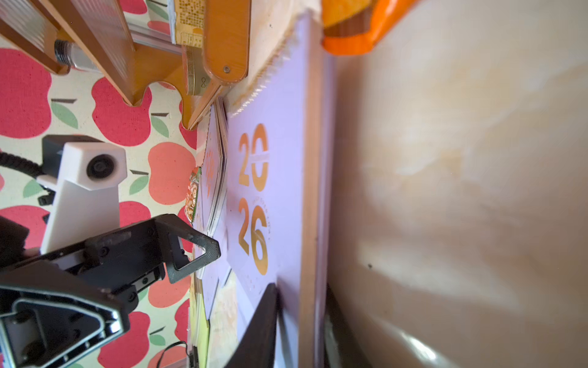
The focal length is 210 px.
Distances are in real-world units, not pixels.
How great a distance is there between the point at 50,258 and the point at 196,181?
387mm

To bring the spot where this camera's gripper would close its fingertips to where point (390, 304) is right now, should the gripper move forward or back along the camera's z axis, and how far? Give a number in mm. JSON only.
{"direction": "back", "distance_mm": 26}

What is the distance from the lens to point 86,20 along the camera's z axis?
24.0 centimetres

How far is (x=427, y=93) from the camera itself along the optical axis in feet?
0.192

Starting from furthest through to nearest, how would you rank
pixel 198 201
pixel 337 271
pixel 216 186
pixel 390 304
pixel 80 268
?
pixel 198 201 → pixel 216 186 → pixel 80 268 → pixel 337 271 → pixel 390 304

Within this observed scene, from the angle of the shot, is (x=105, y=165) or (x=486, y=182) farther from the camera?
(x=105, y=165)

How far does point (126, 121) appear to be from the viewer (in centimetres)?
59.2

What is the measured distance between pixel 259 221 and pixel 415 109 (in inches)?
3.80

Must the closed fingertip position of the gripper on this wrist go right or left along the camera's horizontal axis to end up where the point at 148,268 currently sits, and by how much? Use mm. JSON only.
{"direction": "left", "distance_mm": 130}

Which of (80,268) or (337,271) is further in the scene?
(80,268)

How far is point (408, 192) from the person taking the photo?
0.209 ft

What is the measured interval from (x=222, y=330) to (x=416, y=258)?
0.305 meters

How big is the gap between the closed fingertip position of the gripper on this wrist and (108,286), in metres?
0.155

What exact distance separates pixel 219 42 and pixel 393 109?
0.622ft

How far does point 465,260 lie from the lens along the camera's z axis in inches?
2.05

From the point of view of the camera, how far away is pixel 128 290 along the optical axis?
164 millimetres

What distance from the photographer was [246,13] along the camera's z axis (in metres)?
0.201

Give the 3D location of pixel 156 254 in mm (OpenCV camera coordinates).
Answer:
(-126, 65, 187)

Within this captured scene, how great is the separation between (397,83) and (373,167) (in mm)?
26

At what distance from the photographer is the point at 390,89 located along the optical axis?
0.222ft

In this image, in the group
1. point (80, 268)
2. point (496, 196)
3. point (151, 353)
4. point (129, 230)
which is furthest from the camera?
point (151, 353)

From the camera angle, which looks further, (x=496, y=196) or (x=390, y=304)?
(x=390, y=304)

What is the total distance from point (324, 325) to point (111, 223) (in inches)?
7.05

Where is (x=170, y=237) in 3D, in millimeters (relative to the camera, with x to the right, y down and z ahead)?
(-109, 48, 180)

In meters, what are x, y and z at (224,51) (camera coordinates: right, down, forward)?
(-0.067, -0.112, 0.195)

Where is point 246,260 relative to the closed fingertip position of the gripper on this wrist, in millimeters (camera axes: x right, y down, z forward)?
(-37, 6, 58)

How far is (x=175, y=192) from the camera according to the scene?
2.233 feet
